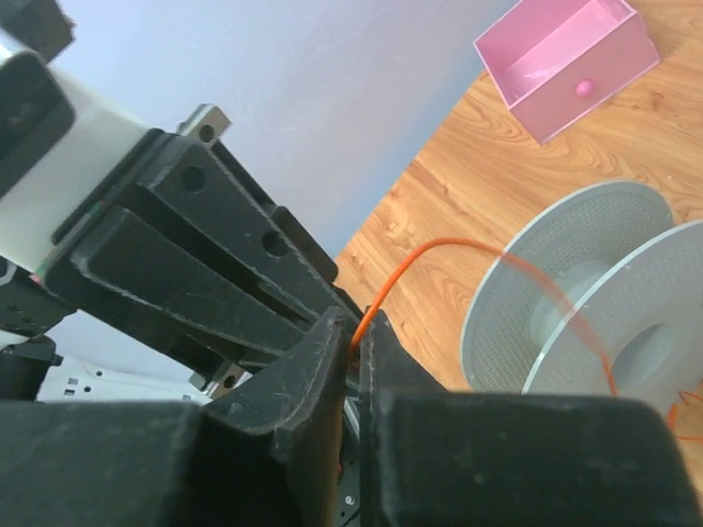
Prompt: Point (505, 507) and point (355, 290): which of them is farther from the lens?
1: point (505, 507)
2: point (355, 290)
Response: 2

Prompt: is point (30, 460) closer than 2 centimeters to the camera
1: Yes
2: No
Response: 2

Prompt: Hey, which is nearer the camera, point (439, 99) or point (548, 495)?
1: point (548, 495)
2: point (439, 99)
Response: 1

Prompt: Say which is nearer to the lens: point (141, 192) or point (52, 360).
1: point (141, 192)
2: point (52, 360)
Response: 1

